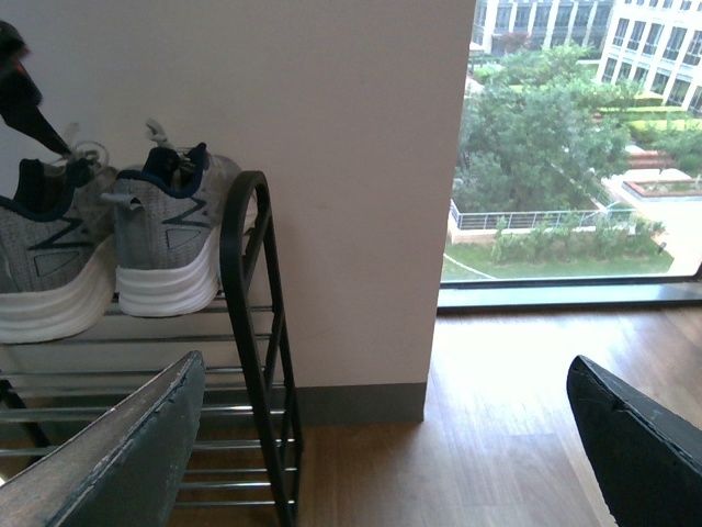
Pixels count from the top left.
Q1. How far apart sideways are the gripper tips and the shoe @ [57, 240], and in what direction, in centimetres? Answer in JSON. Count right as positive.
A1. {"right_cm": -23.6}

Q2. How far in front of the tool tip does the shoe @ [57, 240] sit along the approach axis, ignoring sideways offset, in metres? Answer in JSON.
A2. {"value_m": 0.224}

